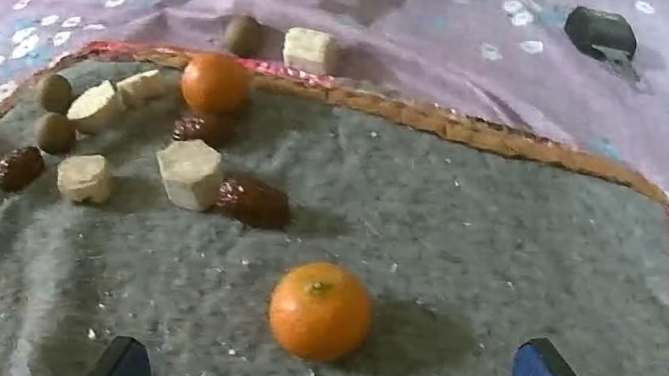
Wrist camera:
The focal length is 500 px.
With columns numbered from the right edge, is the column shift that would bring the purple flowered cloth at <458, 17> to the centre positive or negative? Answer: Positive
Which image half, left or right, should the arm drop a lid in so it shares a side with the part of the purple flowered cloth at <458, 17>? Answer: Right
